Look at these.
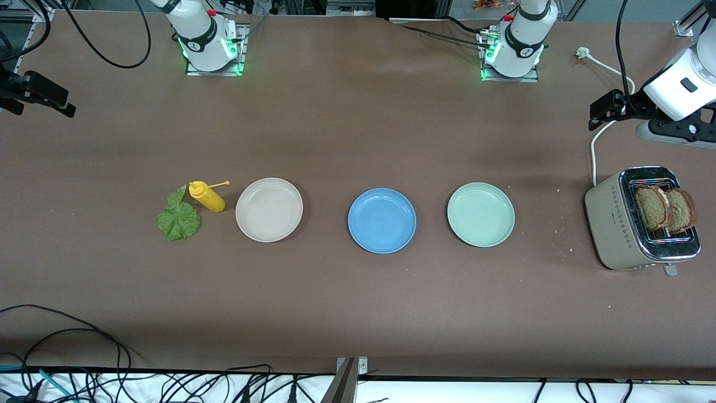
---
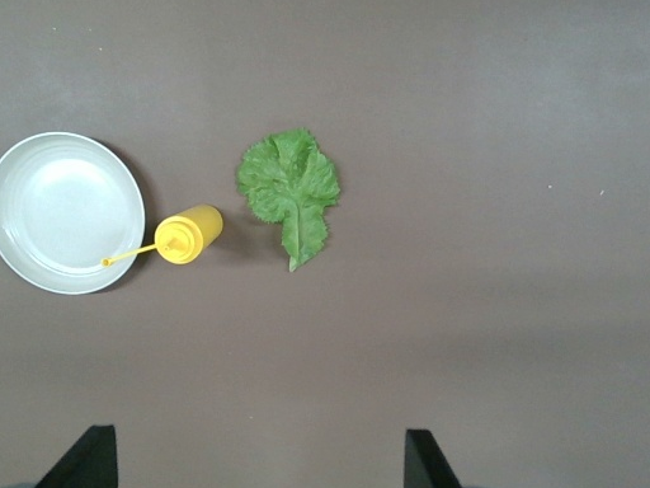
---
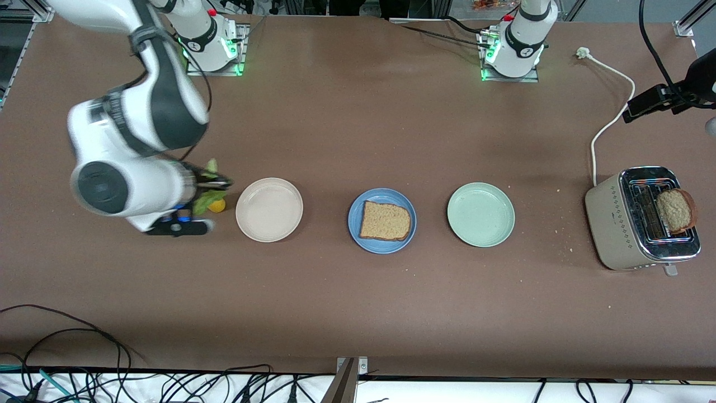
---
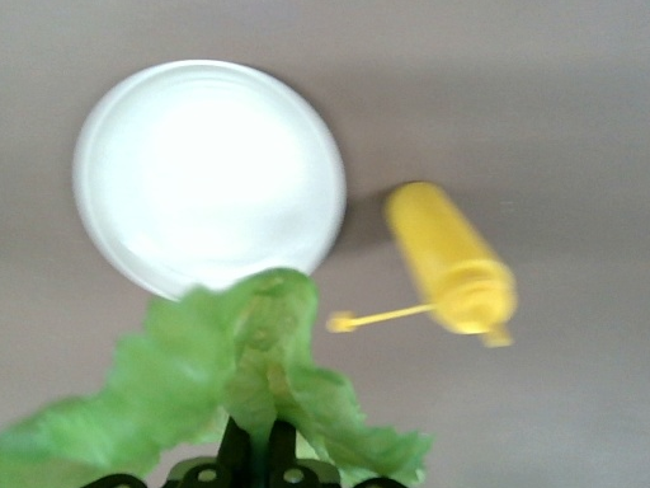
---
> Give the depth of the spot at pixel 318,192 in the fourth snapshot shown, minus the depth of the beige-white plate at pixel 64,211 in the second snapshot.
-8.4 inches
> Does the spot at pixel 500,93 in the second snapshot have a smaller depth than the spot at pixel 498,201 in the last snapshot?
no
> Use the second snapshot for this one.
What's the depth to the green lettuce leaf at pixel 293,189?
23.5 inches
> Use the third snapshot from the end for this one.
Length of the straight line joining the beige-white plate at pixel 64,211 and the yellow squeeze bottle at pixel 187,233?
9.4 inches
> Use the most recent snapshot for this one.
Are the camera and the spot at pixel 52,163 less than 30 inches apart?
yes
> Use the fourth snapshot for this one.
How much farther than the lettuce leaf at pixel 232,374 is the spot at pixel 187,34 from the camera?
8.5 inches
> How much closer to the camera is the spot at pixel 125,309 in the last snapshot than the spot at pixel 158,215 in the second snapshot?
6.7 inches
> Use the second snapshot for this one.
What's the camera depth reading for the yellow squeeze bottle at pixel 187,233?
18.4 inches
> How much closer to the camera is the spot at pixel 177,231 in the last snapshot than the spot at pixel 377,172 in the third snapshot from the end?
8.2 inches
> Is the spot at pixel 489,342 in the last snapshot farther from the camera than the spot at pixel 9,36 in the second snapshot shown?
no
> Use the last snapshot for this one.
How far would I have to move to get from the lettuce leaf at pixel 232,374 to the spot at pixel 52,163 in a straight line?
12.9 inches
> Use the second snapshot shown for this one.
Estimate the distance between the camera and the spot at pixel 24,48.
22.6 inches
